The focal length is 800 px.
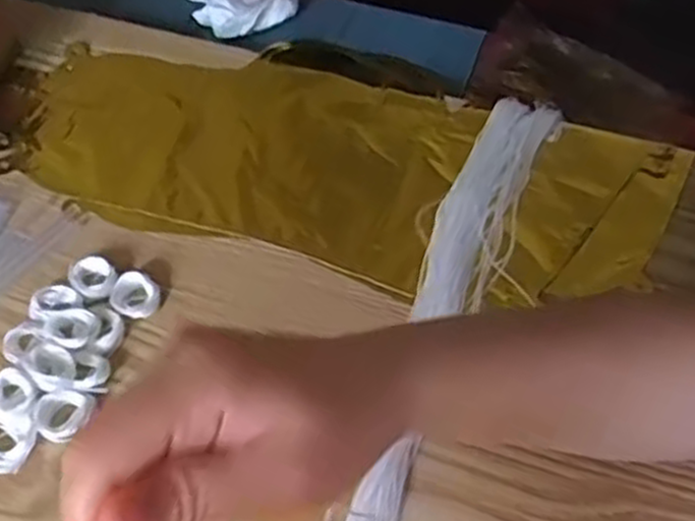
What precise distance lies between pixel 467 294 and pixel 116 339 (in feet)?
0.649

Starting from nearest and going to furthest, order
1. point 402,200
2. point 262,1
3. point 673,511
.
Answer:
point 673,511 → point 402,200 → point 262,1

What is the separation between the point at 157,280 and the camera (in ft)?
1.534

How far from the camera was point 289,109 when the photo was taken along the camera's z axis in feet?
1.729

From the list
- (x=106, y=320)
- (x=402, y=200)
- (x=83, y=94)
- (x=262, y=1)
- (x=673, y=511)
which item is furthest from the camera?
(x=262, y=1)

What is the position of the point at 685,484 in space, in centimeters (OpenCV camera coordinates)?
(16.9, 11.2, 39.7)

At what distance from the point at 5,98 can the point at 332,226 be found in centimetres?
25.5

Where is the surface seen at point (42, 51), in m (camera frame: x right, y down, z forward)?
(-0.220, -0.151, 0.580)

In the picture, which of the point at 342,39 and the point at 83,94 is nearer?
the point at 83,94

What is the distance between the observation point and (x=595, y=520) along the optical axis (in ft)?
1.275

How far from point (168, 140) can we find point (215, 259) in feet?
0.298

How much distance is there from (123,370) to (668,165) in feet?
1.183

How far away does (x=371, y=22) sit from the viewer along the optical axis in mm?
667

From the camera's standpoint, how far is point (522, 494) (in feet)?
1.303

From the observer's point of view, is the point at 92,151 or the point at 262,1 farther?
the point at 262,1

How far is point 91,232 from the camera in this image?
19.29 inches

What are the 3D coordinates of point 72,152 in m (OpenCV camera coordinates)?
(-0.178, -0.070, 0.521)

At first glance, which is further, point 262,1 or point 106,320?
point 262,1

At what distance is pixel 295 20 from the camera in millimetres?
631

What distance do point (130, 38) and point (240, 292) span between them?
0.240 metres

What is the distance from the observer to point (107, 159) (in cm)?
51.6

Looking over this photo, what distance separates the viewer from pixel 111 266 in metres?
0.469

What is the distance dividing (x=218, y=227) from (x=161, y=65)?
0.490 feet
